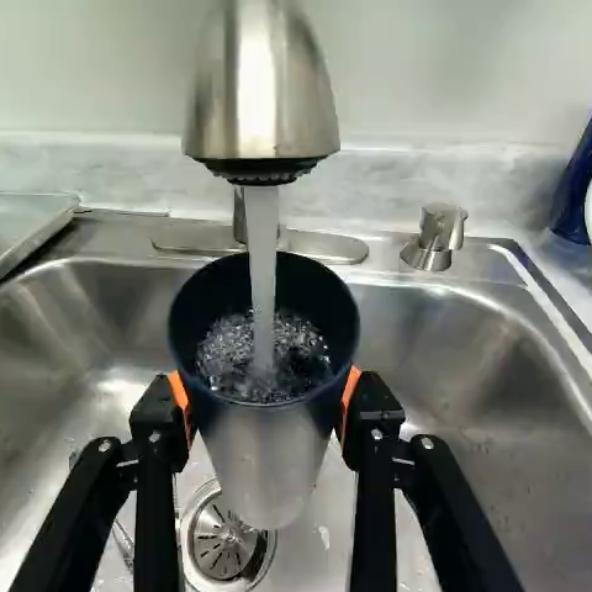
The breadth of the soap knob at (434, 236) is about 45 mm.
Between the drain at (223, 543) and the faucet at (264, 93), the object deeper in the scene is the drain.
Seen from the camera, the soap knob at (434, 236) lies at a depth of 304 mm.
